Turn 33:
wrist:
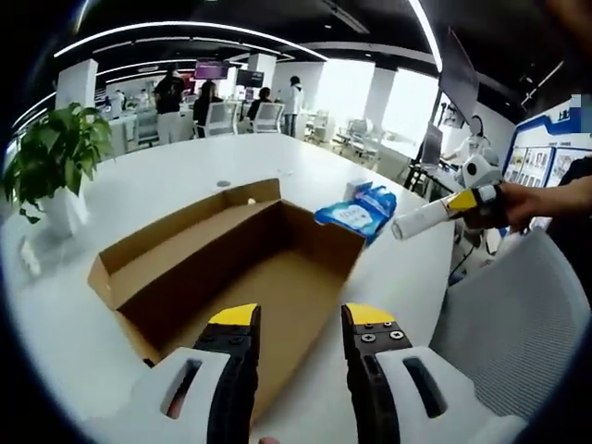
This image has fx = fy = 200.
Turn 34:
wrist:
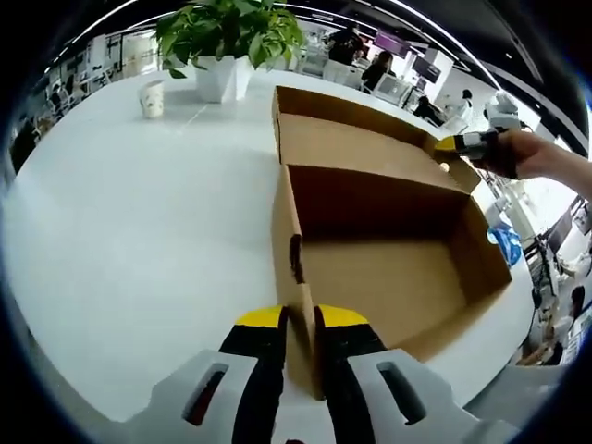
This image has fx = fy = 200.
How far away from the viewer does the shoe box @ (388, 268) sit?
About 7.8 in.
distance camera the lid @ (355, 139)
About 9.4 in.
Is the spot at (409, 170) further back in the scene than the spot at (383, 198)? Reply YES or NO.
YES.
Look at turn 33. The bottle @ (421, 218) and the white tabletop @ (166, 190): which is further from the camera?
The white tabletop.
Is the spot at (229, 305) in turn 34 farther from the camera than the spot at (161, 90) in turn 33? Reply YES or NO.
NO.
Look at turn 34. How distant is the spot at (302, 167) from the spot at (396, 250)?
About 6.1 in.
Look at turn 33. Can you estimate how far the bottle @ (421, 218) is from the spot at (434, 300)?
About 8.6 in.
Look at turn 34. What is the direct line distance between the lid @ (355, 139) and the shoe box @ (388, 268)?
About 6.6 in.
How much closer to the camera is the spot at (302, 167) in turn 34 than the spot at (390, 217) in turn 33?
15.4 in.
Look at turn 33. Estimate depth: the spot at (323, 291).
About 11.4 in.
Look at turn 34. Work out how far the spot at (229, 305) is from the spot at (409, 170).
About 10.0 in.
